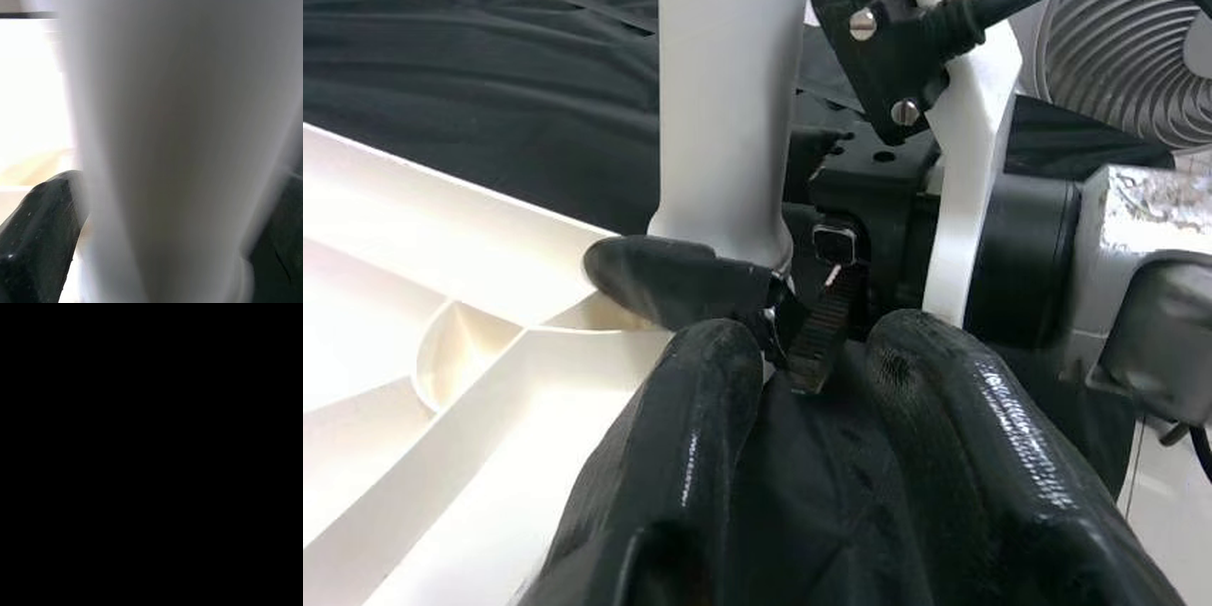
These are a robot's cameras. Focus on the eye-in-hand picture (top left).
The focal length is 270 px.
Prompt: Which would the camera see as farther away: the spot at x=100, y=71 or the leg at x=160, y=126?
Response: the spot at x=100, y=71

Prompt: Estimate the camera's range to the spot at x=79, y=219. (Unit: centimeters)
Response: 8.6 cm

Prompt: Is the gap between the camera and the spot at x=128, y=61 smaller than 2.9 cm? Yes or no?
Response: no

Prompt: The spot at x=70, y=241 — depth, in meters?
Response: 0.079 m

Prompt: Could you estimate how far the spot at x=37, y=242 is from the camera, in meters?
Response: 0.062 m

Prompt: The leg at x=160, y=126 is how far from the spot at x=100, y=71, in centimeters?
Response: 3.4 cm

